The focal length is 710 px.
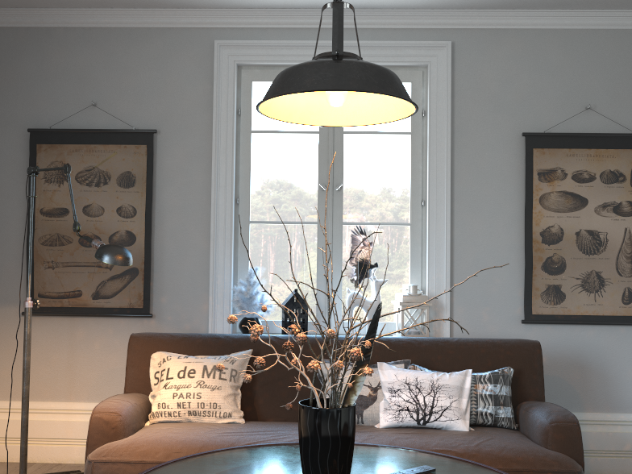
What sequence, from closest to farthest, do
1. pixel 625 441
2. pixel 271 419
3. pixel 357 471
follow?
pixel 357 471
pixel 271 419
pixel 625 441

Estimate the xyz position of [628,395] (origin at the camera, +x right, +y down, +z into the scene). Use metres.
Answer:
(1.84, 0.93, 4.23)

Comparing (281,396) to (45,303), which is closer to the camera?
(281,396)

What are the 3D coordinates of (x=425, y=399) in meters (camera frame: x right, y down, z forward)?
(0.51, 0.75, 3.32)

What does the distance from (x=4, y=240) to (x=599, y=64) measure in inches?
148

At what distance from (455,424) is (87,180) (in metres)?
2.57

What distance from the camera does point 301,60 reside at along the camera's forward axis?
4.36m

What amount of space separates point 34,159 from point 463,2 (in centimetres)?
272

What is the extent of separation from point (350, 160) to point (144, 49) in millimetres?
1438

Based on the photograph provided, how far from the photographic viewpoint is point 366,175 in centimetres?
437

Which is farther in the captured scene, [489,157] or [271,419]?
[489,157]

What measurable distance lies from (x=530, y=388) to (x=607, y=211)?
1286 millimetres

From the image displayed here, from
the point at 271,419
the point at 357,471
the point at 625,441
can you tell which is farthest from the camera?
the point at 625,441

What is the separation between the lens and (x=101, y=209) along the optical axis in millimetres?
4311

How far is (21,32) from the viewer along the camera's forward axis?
4415mm

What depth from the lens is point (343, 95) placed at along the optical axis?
221 centimetres

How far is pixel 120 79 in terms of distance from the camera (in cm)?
439

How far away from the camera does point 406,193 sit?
436 cm

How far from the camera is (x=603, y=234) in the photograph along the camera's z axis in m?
4.23

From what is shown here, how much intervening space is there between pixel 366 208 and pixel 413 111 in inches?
83.5

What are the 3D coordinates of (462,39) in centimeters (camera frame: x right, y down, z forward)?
(89, -120, 435)

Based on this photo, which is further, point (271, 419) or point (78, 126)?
point (78, 126)

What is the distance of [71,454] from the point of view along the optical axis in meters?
4.24
